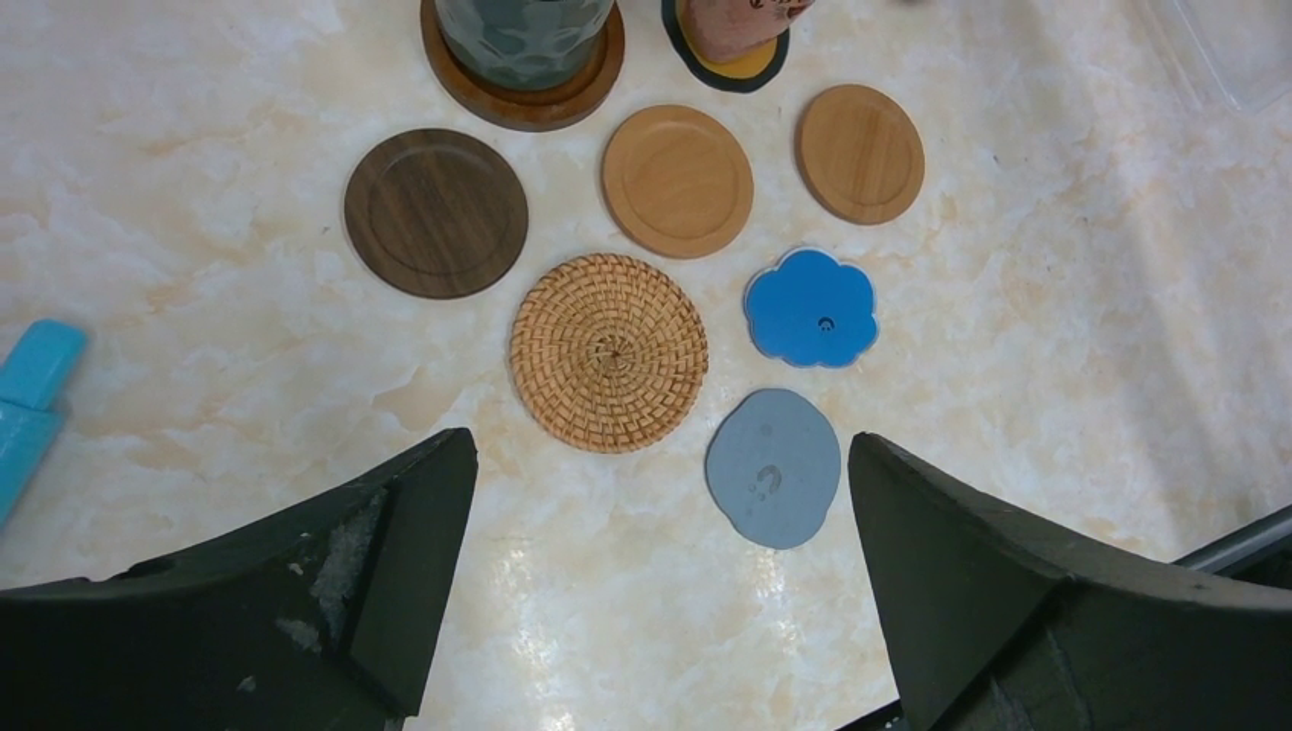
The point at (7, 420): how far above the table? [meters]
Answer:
Its height is 0.029 m.
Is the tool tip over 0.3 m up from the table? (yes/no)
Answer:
No.
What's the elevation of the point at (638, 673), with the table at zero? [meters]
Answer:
It's 0.000 m up.
